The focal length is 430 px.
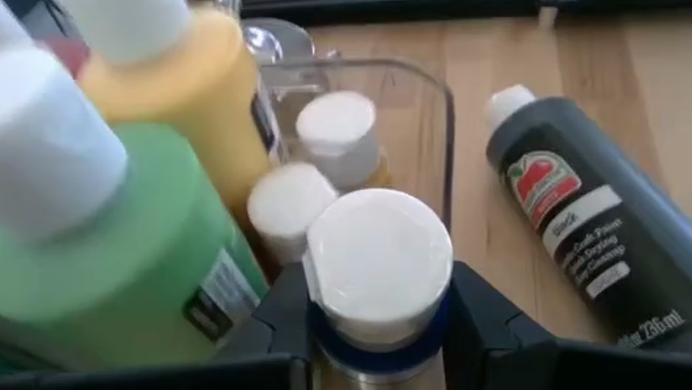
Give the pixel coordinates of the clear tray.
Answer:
(429,106)

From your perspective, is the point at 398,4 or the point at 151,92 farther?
the point at 398,4

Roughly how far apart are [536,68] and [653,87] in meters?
0.068

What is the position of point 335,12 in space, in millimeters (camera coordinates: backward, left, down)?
(-373, 10, -157)

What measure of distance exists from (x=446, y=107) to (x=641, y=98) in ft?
0.377

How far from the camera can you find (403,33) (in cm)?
35.6

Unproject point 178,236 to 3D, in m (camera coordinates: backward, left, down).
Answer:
(-0.084, 0.034, 0.008)

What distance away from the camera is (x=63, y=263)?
0.254 ft

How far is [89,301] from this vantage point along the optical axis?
7.5cm

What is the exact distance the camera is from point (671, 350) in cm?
14.2

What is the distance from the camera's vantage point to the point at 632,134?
25.1cm

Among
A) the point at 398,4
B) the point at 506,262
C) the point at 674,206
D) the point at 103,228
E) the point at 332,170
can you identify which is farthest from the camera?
the point at 398,4

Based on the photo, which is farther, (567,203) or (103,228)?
(567,203)

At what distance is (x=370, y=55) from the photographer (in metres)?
0.343

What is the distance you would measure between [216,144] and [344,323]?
0.064 metres

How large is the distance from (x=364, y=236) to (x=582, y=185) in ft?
0.426

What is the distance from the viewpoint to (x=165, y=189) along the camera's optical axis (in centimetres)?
8.8

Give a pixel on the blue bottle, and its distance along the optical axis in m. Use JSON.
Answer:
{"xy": [380, 279], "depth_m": 0.085}

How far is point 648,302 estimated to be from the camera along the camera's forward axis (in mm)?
150
